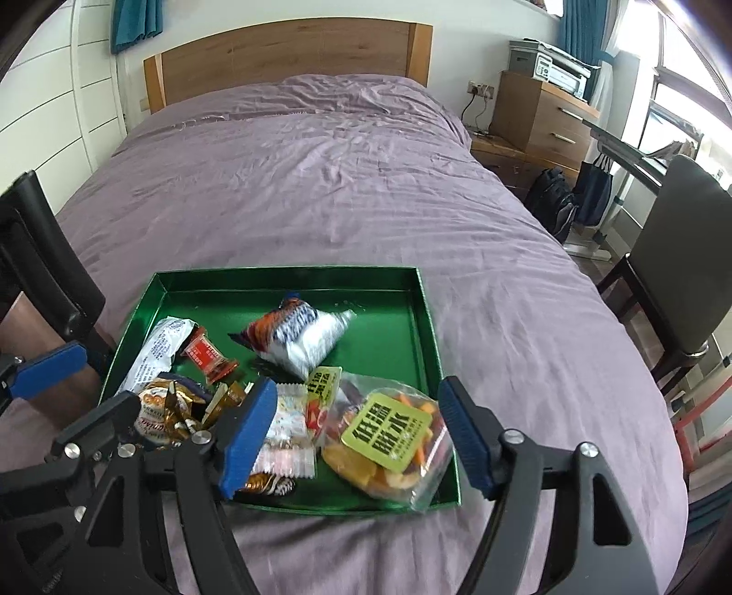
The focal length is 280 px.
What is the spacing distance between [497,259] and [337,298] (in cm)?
21.8

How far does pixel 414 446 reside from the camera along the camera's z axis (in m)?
0.14

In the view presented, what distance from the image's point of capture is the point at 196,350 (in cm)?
22.3

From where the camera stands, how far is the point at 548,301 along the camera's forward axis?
292 mm

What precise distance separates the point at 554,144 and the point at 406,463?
63.71 inches

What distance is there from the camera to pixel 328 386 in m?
0.20

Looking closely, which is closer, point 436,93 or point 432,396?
point 432,396

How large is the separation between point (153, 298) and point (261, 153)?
43.0cm

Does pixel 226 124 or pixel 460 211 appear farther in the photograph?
pixel 226 124

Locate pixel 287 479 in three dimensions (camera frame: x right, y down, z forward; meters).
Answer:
(-0.044, 0.111, 0.152)

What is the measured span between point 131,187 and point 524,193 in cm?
167.1

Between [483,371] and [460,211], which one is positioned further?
[460,211]

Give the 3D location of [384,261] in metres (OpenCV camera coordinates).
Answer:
(0.031, -0.053, 0.322)

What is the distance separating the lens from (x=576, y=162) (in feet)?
3.48

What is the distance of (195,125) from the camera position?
0.79 m

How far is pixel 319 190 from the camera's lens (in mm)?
424

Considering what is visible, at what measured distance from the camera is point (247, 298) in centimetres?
28.5
